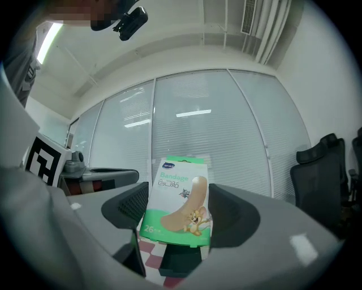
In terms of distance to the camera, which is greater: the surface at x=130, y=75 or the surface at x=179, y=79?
the surface at x=130, y=75
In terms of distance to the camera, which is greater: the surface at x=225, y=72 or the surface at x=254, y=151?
the surface at x=225, y=72
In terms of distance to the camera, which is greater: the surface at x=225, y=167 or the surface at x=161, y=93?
the surface at x=161, y=93
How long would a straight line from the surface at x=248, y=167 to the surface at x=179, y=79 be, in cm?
121.0 centimetres
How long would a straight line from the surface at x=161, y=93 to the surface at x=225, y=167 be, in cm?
100.6 centimetres
